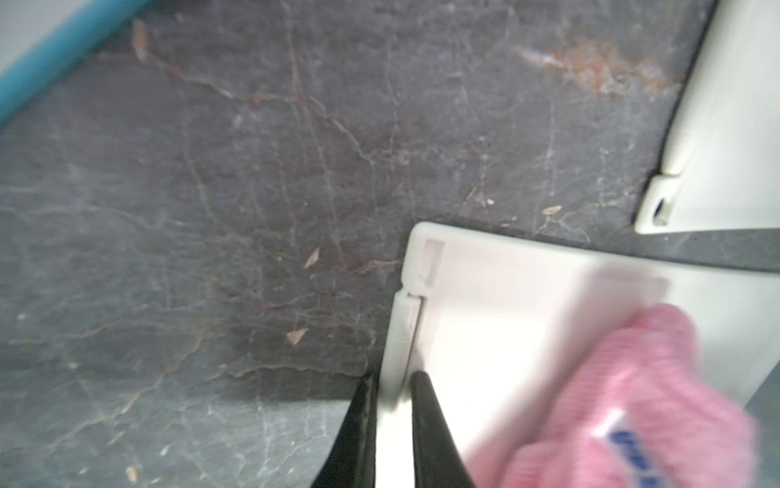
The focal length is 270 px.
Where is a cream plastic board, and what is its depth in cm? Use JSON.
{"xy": [713, 188], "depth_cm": 9.8}
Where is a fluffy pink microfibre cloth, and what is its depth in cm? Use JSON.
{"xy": [656, 404], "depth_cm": 9.5}
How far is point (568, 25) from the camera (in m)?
0.070
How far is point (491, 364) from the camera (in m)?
0.103
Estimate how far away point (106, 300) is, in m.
0.067
